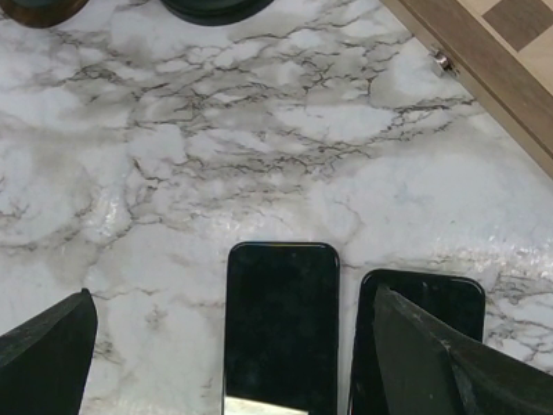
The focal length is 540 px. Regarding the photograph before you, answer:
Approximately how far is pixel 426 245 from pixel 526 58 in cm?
12.0

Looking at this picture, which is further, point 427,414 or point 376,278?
point 376,278

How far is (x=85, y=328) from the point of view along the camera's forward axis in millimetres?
139

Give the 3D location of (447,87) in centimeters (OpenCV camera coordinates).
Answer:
(10.7, -7.5, 34.8)

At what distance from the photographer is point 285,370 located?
328mm

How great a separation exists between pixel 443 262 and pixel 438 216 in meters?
0.03

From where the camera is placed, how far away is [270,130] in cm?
36.6

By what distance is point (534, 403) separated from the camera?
2.90 inches

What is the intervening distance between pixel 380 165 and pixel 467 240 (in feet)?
0.23

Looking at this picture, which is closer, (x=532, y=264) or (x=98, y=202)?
(x=532, y=264)

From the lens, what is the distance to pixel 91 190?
38.5 cm

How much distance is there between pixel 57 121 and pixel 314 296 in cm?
23.2

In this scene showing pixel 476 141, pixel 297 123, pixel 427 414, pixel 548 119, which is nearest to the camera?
pixel 427 414

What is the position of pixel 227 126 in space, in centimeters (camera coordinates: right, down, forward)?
(-3.4, -5.5, 37.3)

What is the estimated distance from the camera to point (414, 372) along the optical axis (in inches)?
4.35

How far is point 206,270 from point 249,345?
2.26 inches

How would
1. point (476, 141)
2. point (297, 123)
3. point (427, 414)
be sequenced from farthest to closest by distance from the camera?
point (297, 123) > point (476, 141) > point (427, 414)

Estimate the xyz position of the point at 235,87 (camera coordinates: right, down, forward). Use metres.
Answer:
(-0.028, -0.082, 0.377)

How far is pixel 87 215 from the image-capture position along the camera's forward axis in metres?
0.38

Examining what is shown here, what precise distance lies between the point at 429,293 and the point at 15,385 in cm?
26.0

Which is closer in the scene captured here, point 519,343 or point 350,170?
point 519,343

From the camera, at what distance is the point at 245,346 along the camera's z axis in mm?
336

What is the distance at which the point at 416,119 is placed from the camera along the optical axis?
0.35m
